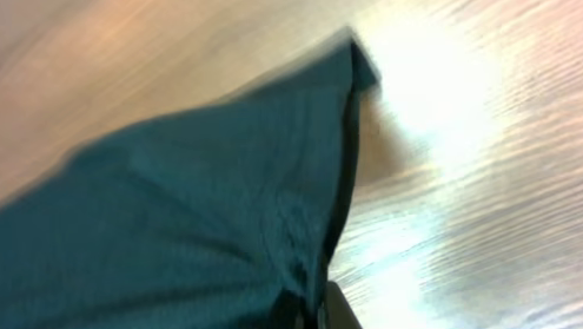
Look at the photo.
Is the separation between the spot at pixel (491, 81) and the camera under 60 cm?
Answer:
yes
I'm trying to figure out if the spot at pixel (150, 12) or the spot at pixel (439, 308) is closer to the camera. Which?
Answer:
the spot at pixel (439, 308)
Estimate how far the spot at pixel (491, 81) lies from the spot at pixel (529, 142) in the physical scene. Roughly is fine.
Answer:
about 6 cm
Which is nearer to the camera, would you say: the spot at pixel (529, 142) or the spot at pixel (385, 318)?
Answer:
the spot at pixel (529, 142)
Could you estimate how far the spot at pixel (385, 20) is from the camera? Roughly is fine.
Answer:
about 36 cm
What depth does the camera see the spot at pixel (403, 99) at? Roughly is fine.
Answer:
about 35 cm
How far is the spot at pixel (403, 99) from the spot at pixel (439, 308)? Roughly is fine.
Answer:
about 20 cm
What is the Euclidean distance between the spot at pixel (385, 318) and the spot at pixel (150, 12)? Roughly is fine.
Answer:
about 43 cm
